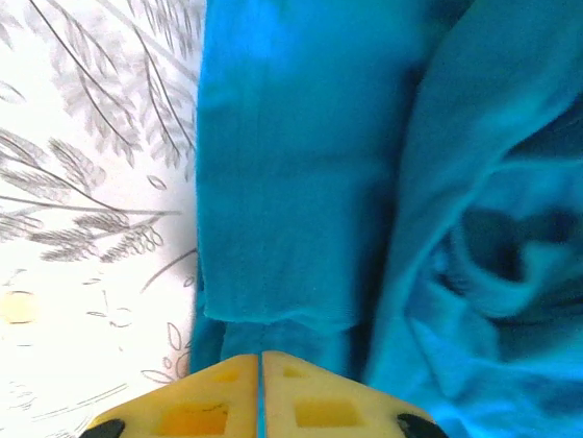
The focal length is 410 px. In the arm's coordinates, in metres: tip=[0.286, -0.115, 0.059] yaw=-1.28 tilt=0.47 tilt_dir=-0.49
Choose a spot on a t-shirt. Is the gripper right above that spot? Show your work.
T-shirt: pixel (302, 183)
Where the gripper would land: (226, 327)
Gap right in the image ~ 0.025 m
Gap up in the image ~ 0.043 m
Image right, in the arm's axes = (cos(yaw), sin(yaw)) = (cos(-1.28), sin(-1.28)) = (0.287, -0.958)
Image up, in the arm's axes = (-sin(yaw), cos(yaw)) = (0.958, 0.287)
Move = gap right * image right + gap up * image up = 0.025 * (0.287, -0.958) + 0.043 * (0.958, 0.287) = (0.048, -0.012) m
Goal = tip + move = (0.286, -0.115) + (0.048, -0.012) = (0.334, -0.127) m
Length of the move = sqrt(0.048**2 + (-0.012)**2) = 0.049 m
Lined up (within 0.02 m)? 0.049 >= 0.02, so no
